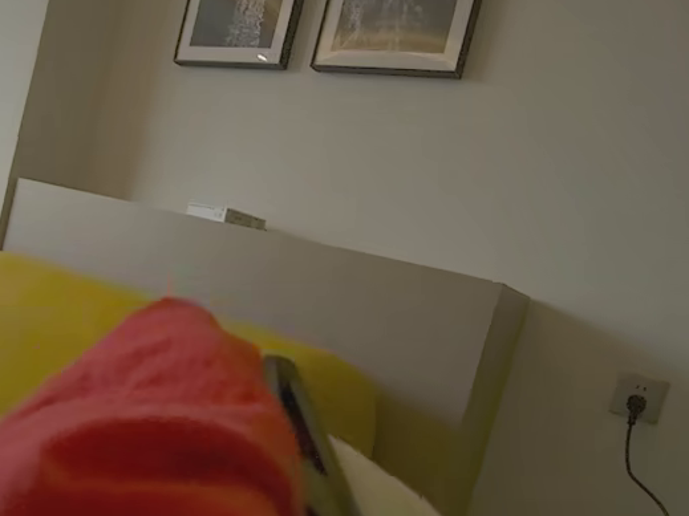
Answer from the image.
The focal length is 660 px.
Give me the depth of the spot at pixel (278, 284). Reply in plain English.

Measured from the camera, the spot at pixel (278, 284) is 1.33 m away.

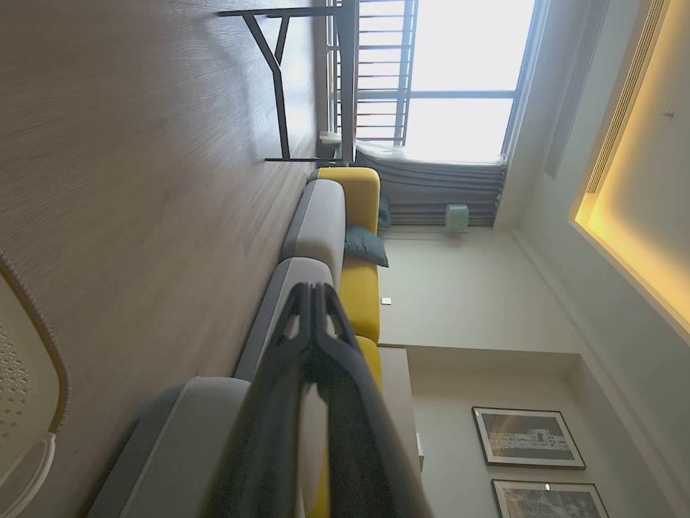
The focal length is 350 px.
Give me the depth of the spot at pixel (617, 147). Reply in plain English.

Measured from the camera, the spot at pixel (617, 147) is 2.66 m away.

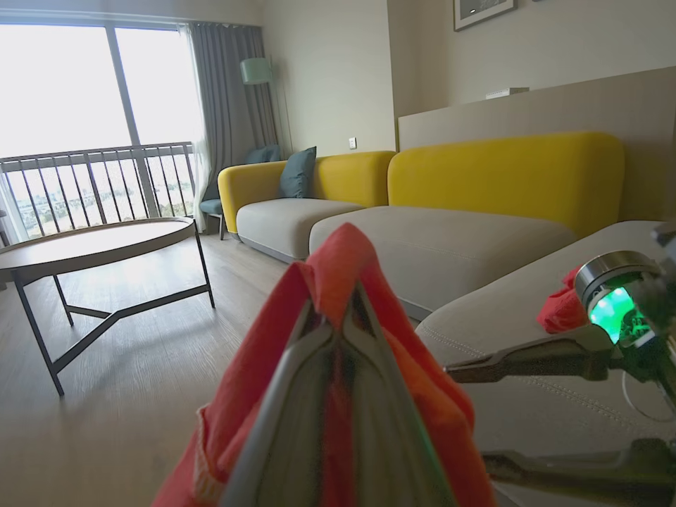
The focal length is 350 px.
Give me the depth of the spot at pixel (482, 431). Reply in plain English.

Measured from the camera, the spot at pixel (482, 431) is 0.57 m away.

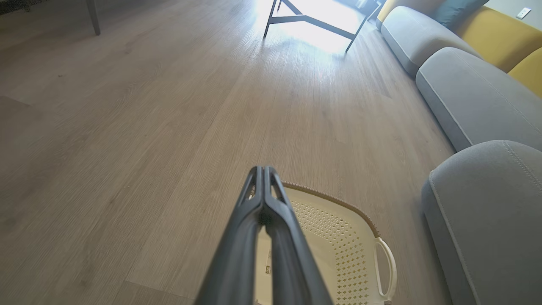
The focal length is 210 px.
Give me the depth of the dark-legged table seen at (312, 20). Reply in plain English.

Measured from the camera, the dark-legged table seen at (312, 20) is 1.46 m away.

